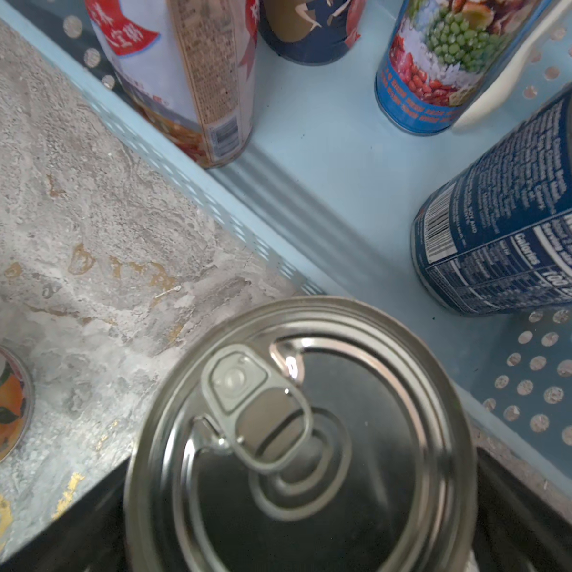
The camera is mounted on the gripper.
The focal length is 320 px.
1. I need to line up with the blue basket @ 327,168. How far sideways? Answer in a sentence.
The TCP must translate sideways to align with the blue basket, by 8 mm to the right.
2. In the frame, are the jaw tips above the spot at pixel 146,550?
Yes.
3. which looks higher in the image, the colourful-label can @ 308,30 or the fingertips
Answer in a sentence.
In the image, the colourful-label can @ 308,30 appears higher than the fingertips.
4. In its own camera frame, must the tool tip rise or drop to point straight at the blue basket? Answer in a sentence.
For the fingers to point right at the blue basket, the wrist-cam view says move up.
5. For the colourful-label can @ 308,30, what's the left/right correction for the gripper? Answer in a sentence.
With respect to the gripper tips, the lateral displacement of the colourful-label can @ 308,30 is 4 mm to the left.
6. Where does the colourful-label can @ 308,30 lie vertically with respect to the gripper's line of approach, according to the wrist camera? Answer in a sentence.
Looking through the wrist camera, the vertical separation between the gripper's forward line and the colourful-label can @ 308,30 is 128 mm up.
